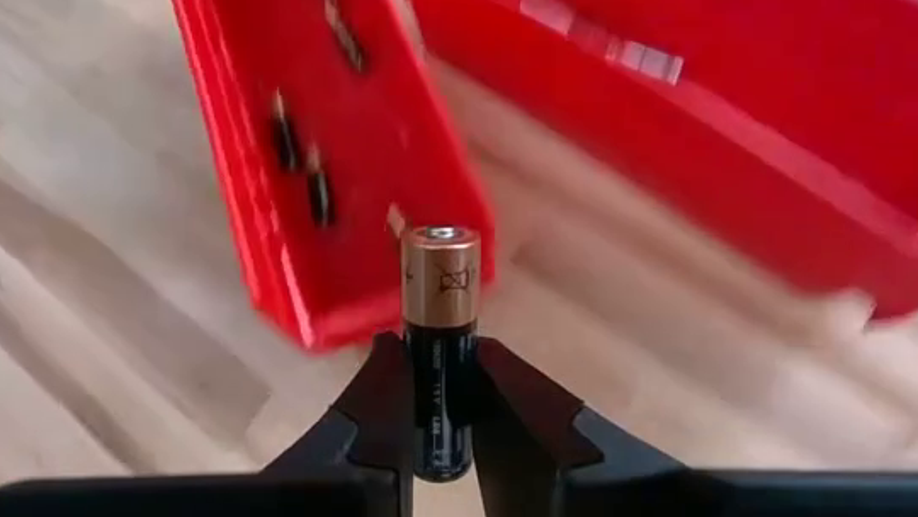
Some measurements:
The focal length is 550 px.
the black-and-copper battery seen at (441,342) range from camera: 9.0cm
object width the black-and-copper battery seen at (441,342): 1.1cm
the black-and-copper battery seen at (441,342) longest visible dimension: 4.4cm
